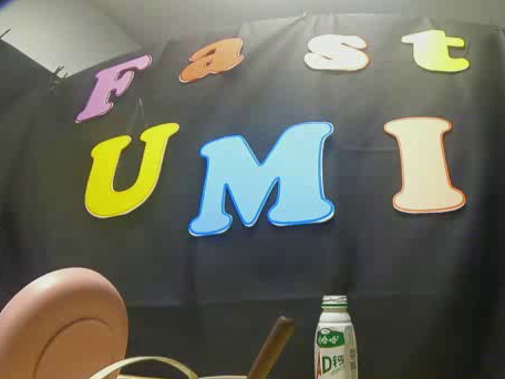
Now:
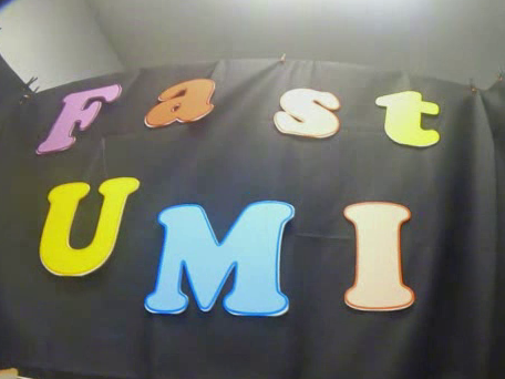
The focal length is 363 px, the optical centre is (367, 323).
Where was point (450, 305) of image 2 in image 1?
[504, 214]
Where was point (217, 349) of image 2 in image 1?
[263, 264]
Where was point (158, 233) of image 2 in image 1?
[200, 164]
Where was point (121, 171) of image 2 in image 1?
[160, 119]
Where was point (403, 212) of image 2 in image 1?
[444, 124]
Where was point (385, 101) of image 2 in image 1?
[411, 39]
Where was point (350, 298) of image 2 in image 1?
[398, 202]
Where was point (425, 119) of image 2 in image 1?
[453, 50]
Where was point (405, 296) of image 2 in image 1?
[456, 197]
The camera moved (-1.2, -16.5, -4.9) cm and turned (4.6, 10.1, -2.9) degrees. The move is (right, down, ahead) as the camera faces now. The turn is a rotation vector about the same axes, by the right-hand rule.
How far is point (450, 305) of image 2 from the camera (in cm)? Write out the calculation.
In image 1: (504, 214)
Lens distortion: too large to triangulate
Depth: about 85.3 cm
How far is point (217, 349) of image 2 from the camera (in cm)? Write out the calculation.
In image 1: (263, 264)
Lens distortion: too large to triangulate
Depth: about 75.5 cm
